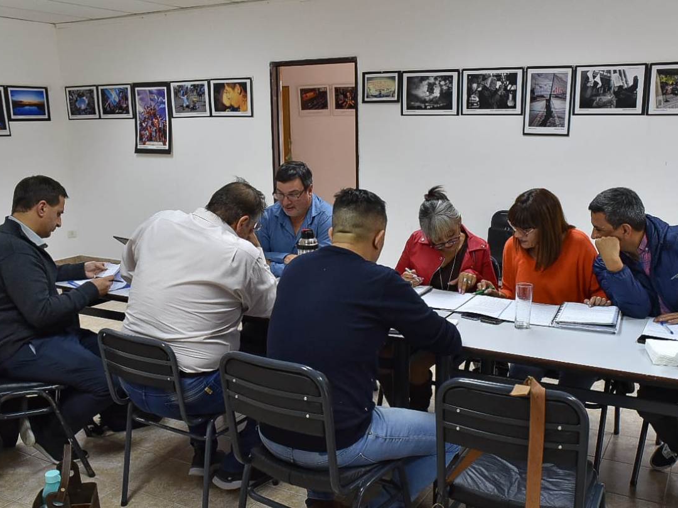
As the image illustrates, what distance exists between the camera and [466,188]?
4827 mm

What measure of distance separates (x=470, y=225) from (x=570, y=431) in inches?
135

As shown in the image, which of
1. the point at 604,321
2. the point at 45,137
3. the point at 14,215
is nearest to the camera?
the point at 604,321

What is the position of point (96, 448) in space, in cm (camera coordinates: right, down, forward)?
(-116, 94, 304)

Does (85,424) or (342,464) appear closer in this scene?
(342,464)

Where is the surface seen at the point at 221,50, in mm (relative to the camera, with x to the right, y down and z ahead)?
(-1071, -1870, 5738)

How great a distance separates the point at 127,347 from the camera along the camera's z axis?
2287 mm

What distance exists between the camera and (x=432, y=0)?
15.4ft

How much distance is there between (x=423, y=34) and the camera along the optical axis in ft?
15.7

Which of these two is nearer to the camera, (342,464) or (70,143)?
(342,464)

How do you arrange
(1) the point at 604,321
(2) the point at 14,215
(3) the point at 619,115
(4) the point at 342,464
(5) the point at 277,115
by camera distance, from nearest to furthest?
(4) the point at 342,464
(1) the point at 604,321
(2) the point at 14,215
(3) the point at 619,115
(5) the point at 277,115

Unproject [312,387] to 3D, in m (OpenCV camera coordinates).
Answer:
(-0.07, 0.38, 1.76)

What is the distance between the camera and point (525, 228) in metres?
2.71

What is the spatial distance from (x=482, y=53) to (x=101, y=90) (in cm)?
406

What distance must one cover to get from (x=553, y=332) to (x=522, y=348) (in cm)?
23

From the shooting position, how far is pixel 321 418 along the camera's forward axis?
1.78 meters

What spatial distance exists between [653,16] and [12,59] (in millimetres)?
5838

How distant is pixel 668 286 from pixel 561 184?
2104mm

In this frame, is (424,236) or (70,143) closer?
(424,236)

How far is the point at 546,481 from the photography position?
1803 mm

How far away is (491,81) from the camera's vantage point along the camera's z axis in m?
4.57

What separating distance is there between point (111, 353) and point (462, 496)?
4.53 ft

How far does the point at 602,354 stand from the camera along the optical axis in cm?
207
